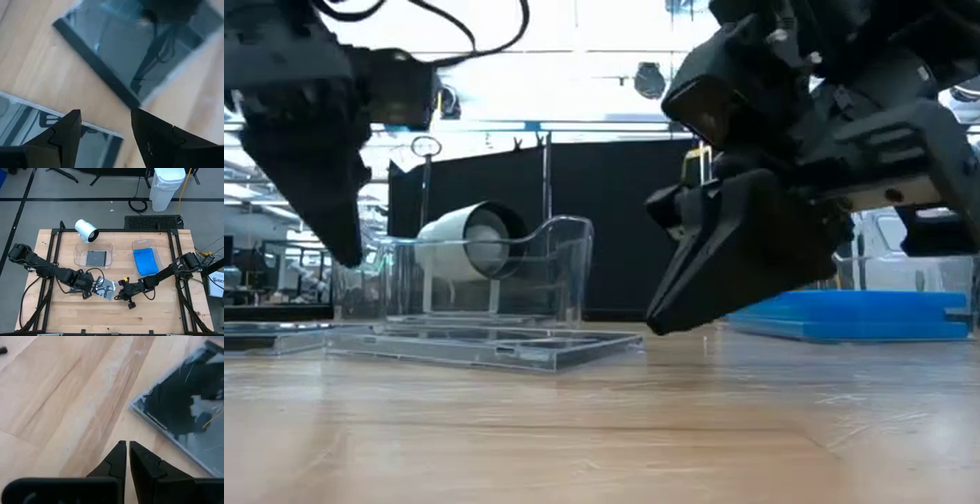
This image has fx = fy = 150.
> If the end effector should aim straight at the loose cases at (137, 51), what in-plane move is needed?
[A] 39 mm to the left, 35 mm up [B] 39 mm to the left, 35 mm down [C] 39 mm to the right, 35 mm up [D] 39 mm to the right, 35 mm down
[C]
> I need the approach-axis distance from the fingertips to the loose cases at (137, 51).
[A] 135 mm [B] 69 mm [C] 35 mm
[B]
